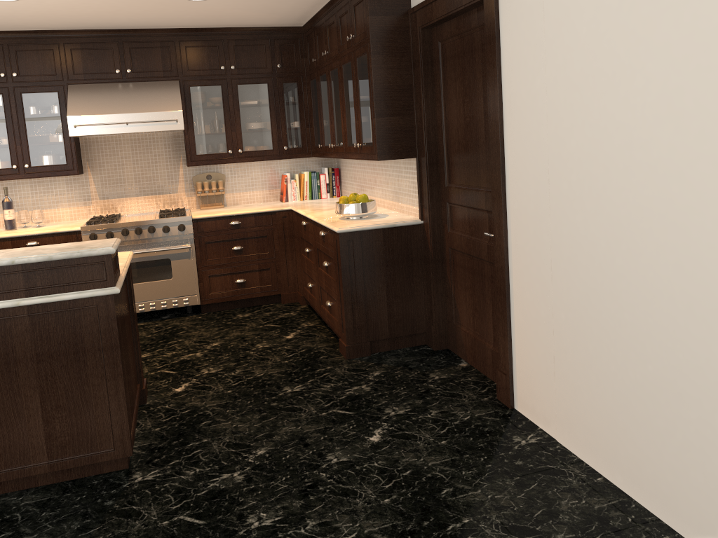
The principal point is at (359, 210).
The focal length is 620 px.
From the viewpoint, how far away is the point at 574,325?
274 cm

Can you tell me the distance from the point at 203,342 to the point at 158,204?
68.7 inches

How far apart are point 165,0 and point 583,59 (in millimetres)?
3210

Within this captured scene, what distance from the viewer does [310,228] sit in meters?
5.05

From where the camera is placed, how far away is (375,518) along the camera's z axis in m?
2.46

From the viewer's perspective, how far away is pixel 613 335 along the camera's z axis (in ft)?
8.19

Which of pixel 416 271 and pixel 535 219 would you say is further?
pixel 416 271

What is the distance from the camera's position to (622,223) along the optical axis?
2380mm

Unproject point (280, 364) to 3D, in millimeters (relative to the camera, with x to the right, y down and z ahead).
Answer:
(-535, 1054, 4233)

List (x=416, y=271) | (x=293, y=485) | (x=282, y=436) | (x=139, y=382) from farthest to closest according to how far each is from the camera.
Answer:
(x=416, y=271) → (x=139, y=382) → (x=282, y=436) → (x=293, y=485)

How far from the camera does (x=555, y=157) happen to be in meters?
2.76

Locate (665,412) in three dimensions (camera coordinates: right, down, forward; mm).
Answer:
(1120, 740, 2260)

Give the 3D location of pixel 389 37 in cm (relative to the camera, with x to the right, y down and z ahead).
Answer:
(20, -116, 414)

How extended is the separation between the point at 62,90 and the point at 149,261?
5.47 feet

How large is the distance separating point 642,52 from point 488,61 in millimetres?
1106

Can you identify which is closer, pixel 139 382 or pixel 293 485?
pixel 293 485

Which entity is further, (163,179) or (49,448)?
(163,179)

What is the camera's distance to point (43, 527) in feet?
8.37

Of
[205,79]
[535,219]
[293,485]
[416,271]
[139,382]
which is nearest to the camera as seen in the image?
[293,485]

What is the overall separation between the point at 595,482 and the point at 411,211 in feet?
7.54

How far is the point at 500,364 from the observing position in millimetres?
3422

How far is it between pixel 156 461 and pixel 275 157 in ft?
11.2

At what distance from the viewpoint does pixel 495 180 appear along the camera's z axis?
129 inches
